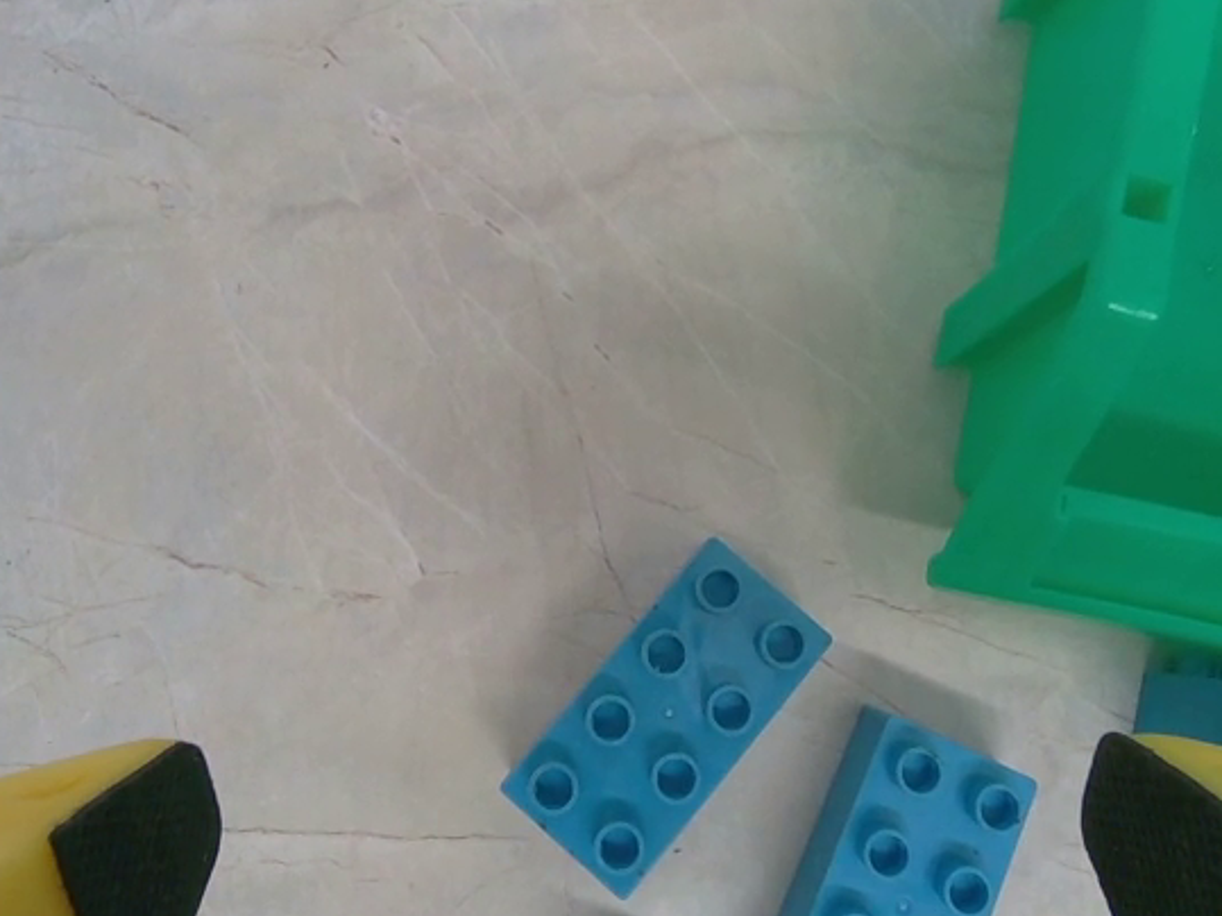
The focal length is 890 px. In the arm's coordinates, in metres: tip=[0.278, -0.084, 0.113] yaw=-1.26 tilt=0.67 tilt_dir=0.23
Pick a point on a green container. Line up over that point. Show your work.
Green container: pixel (1195, 354)
Where the gripper would land: (620, 723)
Error right in the image ≈ 0.133 m
Error up in the image ≈ 0.078 m
Image right, in the arm's axes = (cos(yaw), sin(yaw)) = (cos(-1.26), sin(-1.26)) = (0.306, -0.952)
Image up, in the arm's axes = (-sin(yaw), cos(yaw)) = (0.952, 0.306)
Move = error right · image right + error up · image up = 0.133 · (0.306, -0.952) + 0.078 · (0.952, 0.306) = (0.115, -0.103) m
Target = tip + move = (0.278, -0.084) + (0.115, -0.103) = (0.393, -0.187) m
Distance to move = √(0.115² + (-0.103)²) = 0.154 m
Already lined up (within 0.02 m)? 0.154 ≥ 0.02, so no
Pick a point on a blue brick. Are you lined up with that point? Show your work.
Blue brick: pixel (683, 697)
Where the gripper would land: (620, 723)
Error right in the image ≈ 0.012 m
Error up in the image ≈ 0.005 m
Image right, in the arm's axes = (cos(yaw), sin(yaw)) = (cos(-1.26), sin(-1.26)) = (0.306, -0.952)
Image up, in the arm's axes = (-sin(yaw), cos(yaw)) = (0.952, 0.306)
Move = error right · image right + error up · image up = 0.012 · (0.306, -0.952) + 0.005 · (0.952, 0.306) = (0.008, -0.010) m
Target = tip + move = (0.278, -0.084) + (0.008, -0.010) = (0.286, -0.094) m
Distance to move = √(0.008² + (-0.010)²) = 0.013 m
Lined up (within 0.02 m)? 0.013 < 0.02, so yes
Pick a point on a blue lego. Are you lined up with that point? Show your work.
Blue lego: pixel (889, 901)
Where the gripper would land: (620, 723)
Error right in the image ≈ 0.050 m
Error up in the image ≈ -0.033 m
Image right, in the arm's axes = (cos(yaw), sin(yaw)) = (cos(-1.26), sin(-1.26)) = (0.306, -0.952)
Image up, in the arm's axes = (-sin(yaw), cos(yaw)) = (0.952, 0.306)
Move = error right · image right + error up · image up = 0.050 · (0.306, -0.952) + (-0.033) · (0.952, 0.306) = (-0.016, -0.058) m
Target = tip + move = (0.278, -0.084) + (-0.016, -0.058) = (0.262, -0.142) m
Distance to move = √((-0.016)² + (-0.058)²) = 0.060 m
Lined up (within 0.02 m)? 0.060 ≥ 0.02, so no
